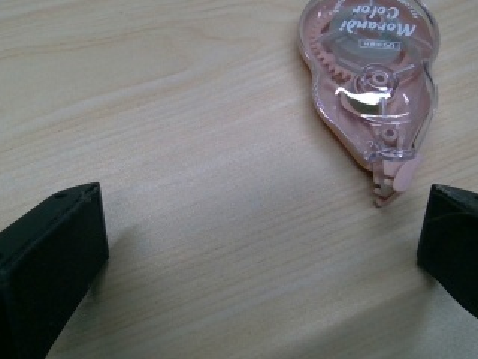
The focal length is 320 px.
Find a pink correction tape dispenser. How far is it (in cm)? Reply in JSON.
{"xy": [368, 39], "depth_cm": 12.3}
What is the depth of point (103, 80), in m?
0.130
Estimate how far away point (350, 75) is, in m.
0.119
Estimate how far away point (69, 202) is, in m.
0.074
